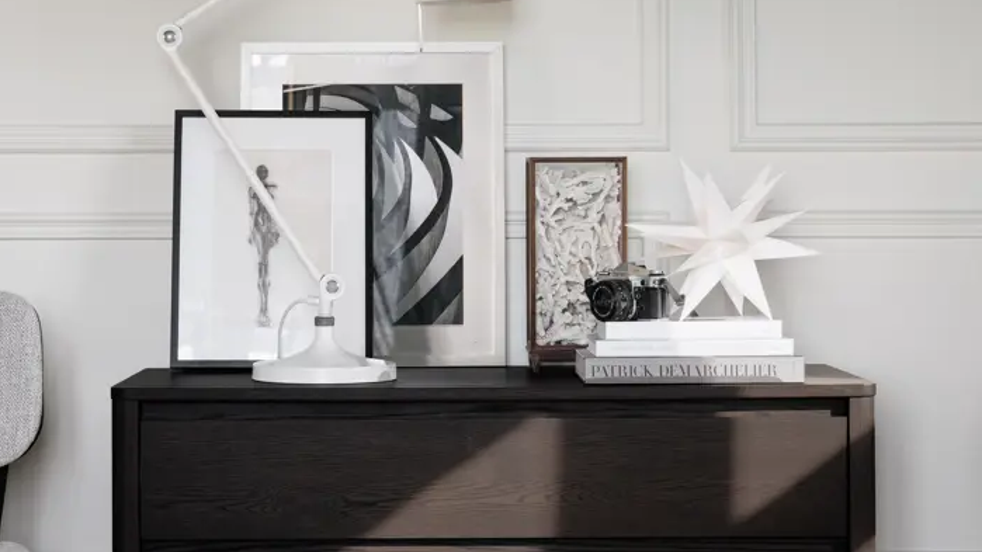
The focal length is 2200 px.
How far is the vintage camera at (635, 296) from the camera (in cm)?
333.0
